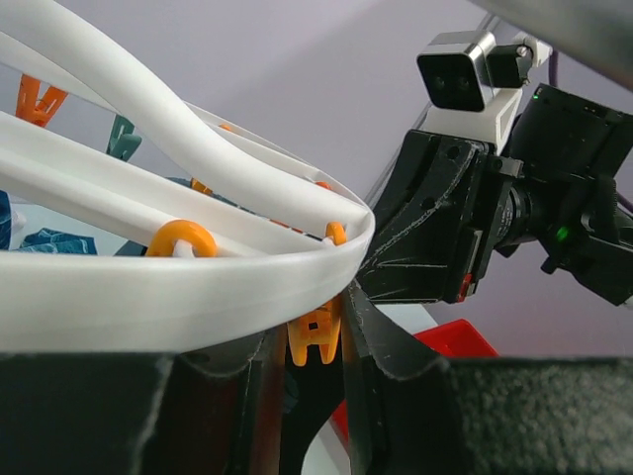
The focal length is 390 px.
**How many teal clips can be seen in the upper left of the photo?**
There is one teal clip there.

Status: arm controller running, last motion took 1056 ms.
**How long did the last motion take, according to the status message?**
The last motion took 1056 ms.

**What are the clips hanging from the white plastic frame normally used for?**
They are normally used to hold laundry in place while it dries.

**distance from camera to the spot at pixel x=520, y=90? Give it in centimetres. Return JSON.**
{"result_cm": 23.1}

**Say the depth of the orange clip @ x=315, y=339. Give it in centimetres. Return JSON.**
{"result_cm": 12.9}

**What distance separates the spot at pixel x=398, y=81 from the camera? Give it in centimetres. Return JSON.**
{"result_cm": 88.0}

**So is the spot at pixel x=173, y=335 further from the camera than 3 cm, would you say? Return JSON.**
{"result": true}

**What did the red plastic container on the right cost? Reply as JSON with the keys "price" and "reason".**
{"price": null, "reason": "The photo doesn't show what the container cost."}

